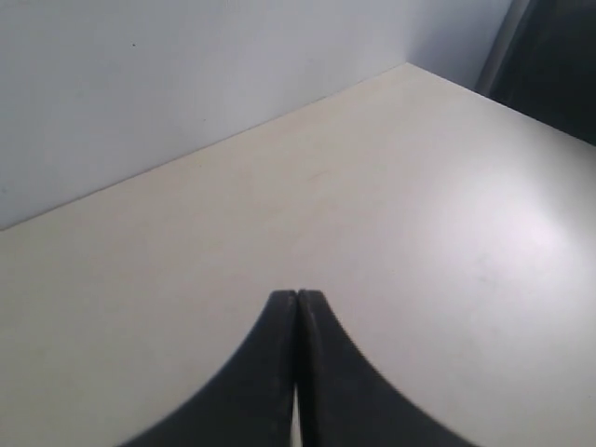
The camera is separated from the point at (237,325) by forty-three centimetres.
The distance from the point at (399,127) to the point at (402,258) is thirty centimetres.
Along the camera's viewing axis, the point at (399,127) is seventy-six centimetres out.
As far as I can tell, the point at (89,379) is thirty-eight centimetres from the camera.
The distance from the camera to the point at (351,224) comes out to fifty-six centimetres.
Comparing how far the point at (254,231) and the point at (87,288) are from the camera, the nearer is the point at (87,288).
The point at (402,258) is at a depth of fifty-three centimetres.
